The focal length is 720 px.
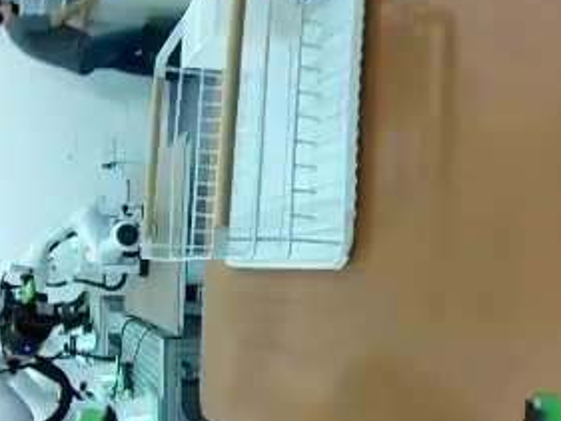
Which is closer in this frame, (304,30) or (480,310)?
(480,310)

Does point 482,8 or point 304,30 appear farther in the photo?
point 304,30

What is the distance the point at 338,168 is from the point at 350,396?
24.2 centimetres

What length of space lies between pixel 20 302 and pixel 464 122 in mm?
874

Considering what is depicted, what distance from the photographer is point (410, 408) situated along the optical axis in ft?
2.022

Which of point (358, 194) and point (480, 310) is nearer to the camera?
point (480, 310)

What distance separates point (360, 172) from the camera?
769mm

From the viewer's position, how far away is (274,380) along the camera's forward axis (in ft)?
3.176

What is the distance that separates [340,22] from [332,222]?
229mm

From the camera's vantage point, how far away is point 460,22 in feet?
1.979

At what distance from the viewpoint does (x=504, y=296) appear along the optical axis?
0.506 metres

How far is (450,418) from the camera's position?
55.6 cm

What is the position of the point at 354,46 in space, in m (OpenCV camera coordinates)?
(0.079, -0.178, 0.770)

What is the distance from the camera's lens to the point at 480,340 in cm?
52.8

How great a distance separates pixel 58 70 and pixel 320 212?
3.170m

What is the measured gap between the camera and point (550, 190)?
0.468m

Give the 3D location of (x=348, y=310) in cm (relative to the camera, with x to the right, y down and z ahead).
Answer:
(7.2, 10.7, 76.7)

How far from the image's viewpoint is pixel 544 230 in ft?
1.548

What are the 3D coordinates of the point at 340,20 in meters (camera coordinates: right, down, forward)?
(0.066, -0.217, 0.804)

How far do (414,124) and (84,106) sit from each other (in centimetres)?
325.0

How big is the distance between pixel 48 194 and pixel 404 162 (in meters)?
3.170
